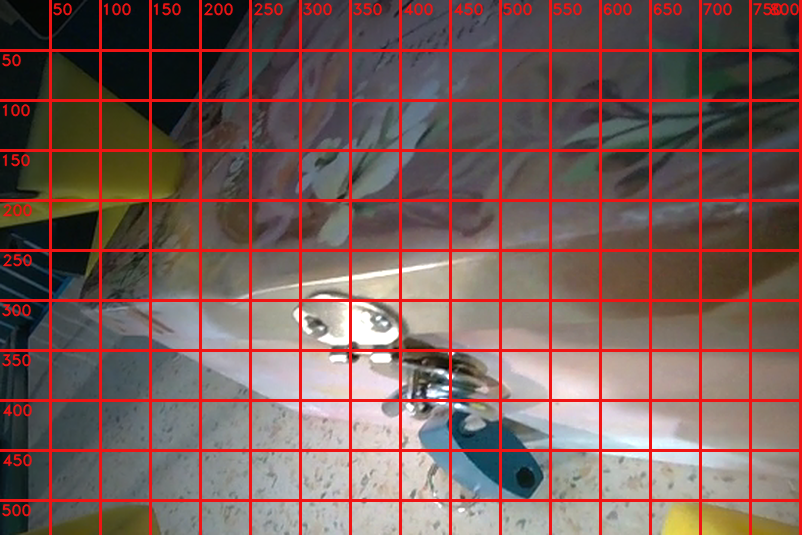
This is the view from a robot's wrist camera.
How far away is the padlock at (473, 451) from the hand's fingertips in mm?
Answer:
36 mm
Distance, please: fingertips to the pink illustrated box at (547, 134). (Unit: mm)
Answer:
63 mm
